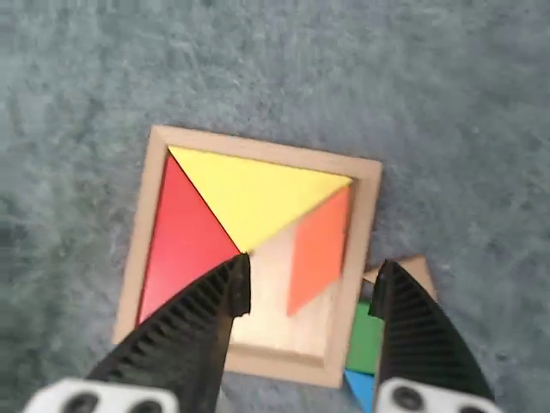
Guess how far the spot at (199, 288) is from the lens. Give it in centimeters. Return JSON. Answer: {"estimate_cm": 11.2}
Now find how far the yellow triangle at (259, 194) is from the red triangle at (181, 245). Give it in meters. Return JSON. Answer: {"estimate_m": 0.051}
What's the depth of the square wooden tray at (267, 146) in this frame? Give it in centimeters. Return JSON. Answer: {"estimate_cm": 20.9}
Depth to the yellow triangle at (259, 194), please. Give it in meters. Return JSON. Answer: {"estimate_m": 0.207}
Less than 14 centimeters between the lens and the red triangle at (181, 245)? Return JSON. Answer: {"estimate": false}
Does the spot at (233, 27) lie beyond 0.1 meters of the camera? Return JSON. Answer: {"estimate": true}
